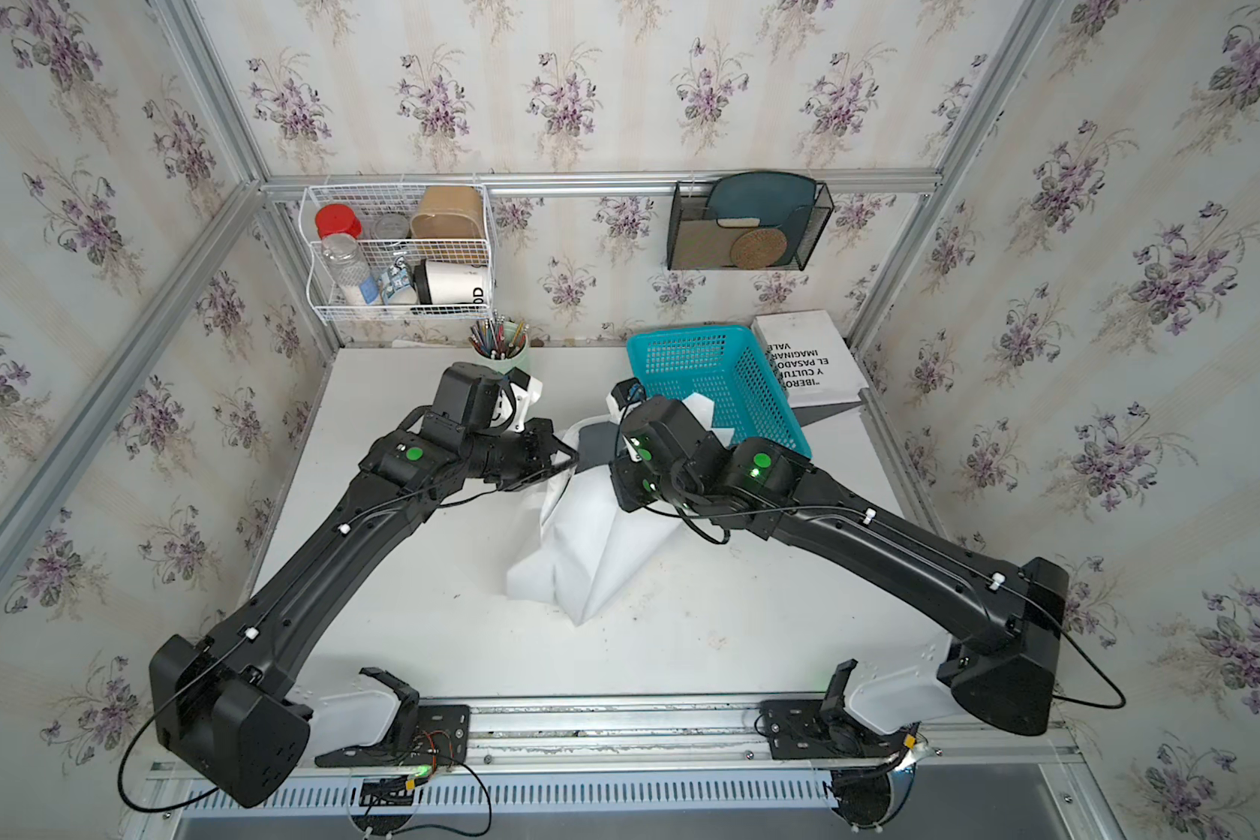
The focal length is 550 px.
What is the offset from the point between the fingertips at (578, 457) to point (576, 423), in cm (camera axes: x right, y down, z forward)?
-0.3, -4.4, 1.6
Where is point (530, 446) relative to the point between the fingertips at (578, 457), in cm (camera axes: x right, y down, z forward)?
-5.8, -2.3, -8.0
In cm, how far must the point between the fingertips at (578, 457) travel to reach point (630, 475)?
10.7
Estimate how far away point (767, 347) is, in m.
1.121
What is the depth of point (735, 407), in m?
1.108
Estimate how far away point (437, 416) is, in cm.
56.6
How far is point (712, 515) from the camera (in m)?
0.499
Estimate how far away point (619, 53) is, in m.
0.844
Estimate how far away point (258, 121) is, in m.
0.896
